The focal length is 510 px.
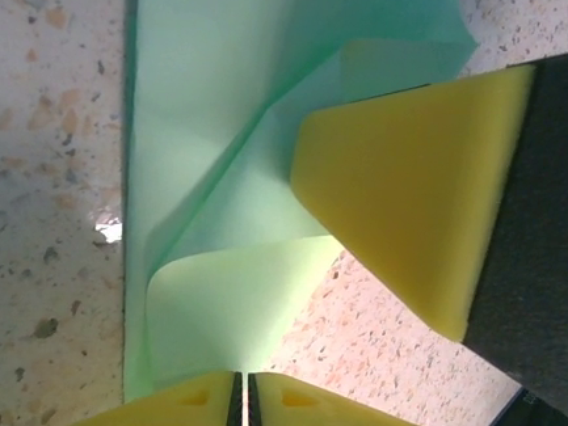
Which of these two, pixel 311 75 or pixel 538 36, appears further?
pixel 538 36

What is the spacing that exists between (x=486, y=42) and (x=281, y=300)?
0.104 meters

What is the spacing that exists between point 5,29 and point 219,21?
1.34 inches

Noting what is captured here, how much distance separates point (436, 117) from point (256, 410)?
0.049m

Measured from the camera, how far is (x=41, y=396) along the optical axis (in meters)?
0.079

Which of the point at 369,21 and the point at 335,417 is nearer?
the point at 335,417

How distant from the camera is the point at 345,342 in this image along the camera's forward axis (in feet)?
0.492

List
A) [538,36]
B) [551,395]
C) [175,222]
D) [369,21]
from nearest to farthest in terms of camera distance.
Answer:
[551,395], [175,222], [369,21], [538,36]

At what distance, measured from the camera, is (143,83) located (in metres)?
0.076

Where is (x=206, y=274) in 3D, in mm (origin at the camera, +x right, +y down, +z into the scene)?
(-15, 12, 98)

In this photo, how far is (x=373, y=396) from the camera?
0.177 meters

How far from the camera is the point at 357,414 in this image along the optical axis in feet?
0.240

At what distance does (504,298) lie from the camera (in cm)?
6.4

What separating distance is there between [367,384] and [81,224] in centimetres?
12.4

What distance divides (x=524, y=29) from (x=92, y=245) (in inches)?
6.49

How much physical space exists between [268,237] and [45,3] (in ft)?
0.197

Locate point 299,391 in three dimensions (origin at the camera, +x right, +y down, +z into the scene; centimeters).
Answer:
(0.2, 2.8, 8.0)

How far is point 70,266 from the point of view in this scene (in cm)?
7.6

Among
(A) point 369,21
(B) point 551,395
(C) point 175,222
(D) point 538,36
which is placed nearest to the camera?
(B) point 551,395

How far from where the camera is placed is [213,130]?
0.088 metres

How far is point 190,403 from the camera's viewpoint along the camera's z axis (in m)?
0.075

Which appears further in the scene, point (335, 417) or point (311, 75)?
point (311, 75)

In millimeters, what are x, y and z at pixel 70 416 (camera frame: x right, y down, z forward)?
(-37, 35, 84)
